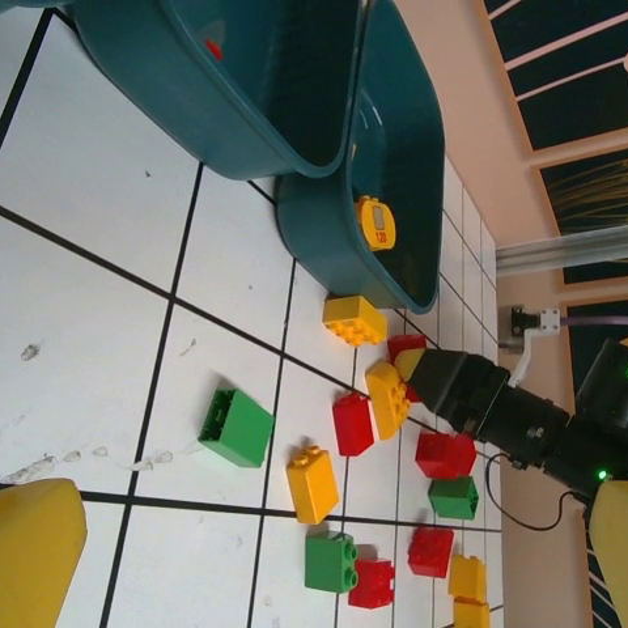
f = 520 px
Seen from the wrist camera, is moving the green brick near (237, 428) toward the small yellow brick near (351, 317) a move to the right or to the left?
Right.

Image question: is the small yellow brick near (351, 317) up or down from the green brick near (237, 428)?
Up.

